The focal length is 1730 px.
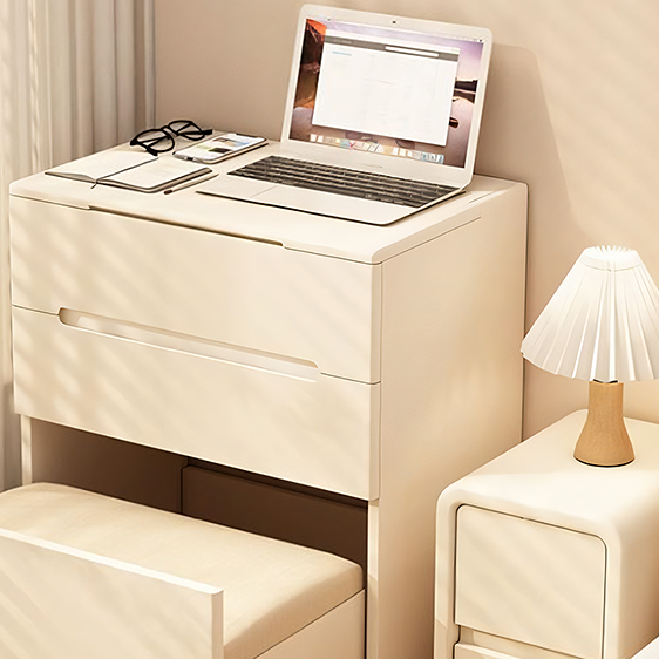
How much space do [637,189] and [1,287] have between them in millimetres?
1016

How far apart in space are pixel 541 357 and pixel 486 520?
25cm

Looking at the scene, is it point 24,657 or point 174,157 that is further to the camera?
point 174,157

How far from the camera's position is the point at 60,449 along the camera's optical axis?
285 centimetres

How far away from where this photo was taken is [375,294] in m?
2.36

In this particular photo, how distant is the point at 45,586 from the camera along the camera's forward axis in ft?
7.58

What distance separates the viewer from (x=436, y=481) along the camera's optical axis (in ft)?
8.54

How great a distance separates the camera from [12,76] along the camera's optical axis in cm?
276

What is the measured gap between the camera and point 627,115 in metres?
2.65

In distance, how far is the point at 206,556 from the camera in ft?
8.11

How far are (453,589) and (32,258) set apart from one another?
0.82 metres

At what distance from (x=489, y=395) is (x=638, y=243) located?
32 cm

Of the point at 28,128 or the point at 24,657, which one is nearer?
the point at 24,657

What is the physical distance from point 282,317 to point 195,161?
44 cm

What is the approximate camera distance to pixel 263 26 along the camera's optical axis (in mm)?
2939

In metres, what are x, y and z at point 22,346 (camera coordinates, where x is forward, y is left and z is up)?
(2.70, 0.48, -0.03)

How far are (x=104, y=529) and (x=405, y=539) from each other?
1.46ft

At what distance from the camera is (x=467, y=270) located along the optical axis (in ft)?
8.51

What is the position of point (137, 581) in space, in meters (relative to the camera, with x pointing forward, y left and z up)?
(2.23, 0.25, -0.33)

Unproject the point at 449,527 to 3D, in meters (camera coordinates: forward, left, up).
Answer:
(2.46, -0.17, -0.28)
